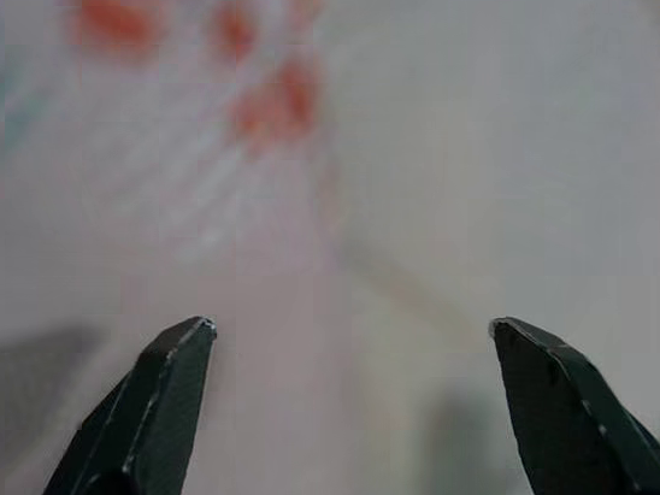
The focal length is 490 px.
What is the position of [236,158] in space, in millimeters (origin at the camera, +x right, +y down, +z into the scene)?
(-28, -27, 148)

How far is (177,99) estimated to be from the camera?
14.0 cm

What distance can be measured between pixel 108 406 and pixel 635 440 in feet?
0.254

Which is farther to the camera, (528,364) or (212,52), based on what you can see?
(212,52)

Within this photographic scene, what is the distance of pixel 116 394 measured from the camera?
75 mm

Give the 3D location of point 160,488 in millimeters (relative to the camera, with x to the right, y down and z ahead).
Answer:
(-28, 39, 78)

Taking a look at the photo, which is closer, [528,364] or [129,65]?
[528,364]

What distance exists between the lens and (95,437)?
0.069 meters

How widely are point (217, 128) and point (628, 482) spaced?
12.8 centimetres

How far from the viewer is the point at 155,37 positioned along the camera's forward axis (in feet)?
0.457

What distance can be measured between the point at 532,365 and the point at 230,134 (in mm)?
105

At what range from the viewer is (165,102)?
13.8 centimetres

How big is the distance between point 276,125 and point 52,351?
9.3 cm

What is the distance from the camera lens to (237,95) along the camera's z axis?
0.153m

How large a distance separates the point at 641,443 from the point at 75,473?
79 mm

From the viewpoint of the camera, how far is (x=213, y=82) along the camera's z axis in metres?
0.148

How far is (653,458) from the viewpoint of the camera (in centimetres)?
6.8

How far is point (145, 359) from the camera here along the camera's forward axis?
0.276 ft

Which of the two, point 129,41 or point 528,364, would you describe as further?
point 129,41

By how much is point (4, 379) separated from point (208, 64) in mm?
102

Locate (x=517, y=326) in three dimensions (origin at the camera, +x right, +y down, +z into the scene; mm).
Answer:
(40, 17, 106)
